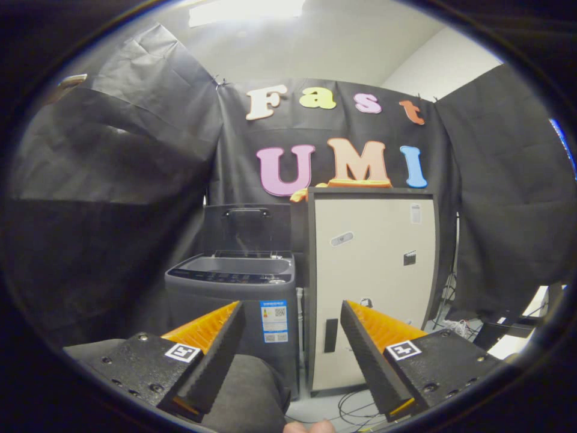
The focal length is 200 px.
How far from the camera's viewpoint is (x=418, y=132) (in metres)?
0.938

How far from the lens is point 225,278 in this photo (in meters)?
0.464

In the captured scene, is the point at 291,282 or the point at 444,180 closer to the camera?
the point at 291,282

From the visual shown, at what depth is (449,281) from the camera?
912 mm

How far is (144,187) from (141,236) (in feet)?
0.611

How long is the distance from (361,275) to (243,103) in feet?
3.983

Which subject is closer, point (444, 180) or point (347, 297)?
point (347, 297)

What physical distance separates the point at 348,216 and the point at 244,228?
427mm

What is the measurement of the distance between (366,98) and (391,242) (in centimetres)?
111.2

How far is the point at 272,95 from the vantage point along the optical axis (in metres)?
0.997

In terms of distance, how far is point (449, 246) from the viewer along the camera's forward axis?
2.960 ft

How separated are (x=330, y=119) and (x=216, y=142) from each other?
63.1 cm

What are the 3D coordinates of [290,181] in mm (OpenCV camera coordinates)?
(6, -203, 973)

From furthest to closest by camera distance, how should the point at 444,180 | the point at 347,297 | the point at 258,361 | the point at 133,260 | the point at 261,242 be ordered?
the point at 444,180 → the point at 261,242 → the point at 133,260 → the point at 347,297 → the point at 258,361

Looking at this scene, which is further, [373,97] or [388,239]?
[373,97]

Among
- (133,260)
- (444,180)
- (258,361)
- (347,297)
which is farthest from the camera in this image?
(444,180)

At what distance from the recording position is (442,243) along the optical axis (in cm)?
90.4

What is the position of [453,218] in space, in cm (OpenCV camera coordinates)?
(100.8, 0.1, 89.6)

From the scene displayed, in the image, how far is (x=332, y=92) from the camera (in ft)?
3.229

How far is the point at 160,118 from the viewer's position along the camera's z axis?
0.525 metres

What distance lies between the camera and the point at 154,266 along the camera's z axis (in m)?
0.597

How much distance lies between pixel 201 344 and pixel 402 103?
1.560 metres

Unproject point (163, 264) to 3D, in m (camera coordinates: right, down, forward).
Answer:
(-0.498, 0.208, 0.643)
